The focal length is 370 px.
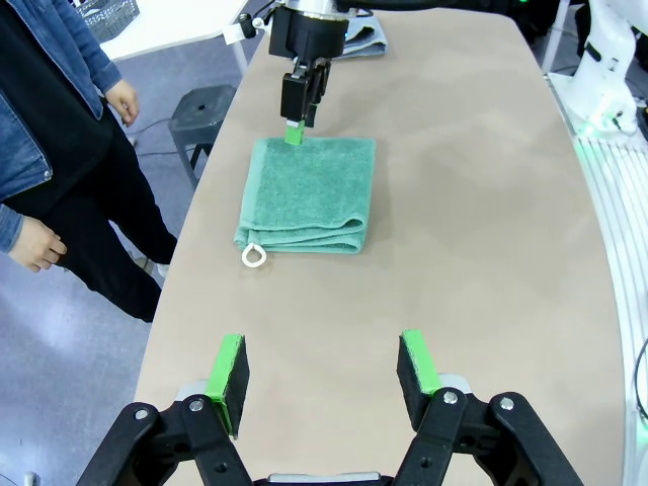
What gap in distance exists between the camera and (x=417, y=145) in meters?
0.518

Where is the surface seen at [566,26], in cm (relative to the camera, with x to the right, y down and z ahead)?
(171.2, -156.9, 181.8)

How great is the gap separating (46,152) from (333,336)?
0.617m

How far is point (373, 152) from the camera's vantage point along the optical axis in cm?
49.6

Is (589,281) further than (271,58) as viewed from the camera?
No

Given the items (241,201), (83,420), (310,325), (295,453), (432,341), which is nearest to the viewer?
(295,453)

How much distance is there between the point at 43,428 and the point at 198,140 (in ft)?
4.975

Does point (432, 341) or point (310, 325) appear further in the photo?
point (310, 325)

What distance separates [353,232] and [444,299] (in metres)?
0.137

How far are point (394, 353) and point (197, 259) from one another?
278 millimetres

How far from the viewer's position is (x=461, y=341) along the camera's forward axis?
378 mm

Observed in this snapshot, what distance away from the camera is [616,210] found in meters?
0.575

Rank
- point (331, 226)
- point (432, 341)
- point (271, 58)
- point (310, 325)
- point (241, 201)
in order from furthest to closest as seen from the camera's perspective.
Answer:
1. point (271, 58)
2. point (241, 201)
3. point (331, 226)
4. point (310, 325)
5. point (432, 341)

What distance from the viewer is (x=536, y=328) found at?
371 millimetres

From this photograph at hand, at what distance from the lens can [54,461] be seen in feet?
3.710

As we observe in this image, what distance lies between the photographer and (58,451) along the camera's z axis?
1.155m

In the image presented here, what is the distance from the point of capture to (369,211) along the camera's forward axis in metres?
0.452

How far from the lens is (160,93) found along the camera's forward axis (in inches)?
87.04

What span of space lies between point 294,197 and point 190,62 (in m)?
2.475

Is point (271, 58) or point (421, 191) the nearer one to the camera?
point (421, 191)

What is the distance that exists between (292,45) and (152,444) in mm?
432

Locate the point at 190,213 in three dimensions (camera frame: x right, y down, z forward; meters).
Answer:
(-0.192, -0.054, 0.512)

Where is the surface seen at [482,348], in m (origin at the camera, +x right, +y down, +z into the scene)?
(0.177, 0.109, 0.371)
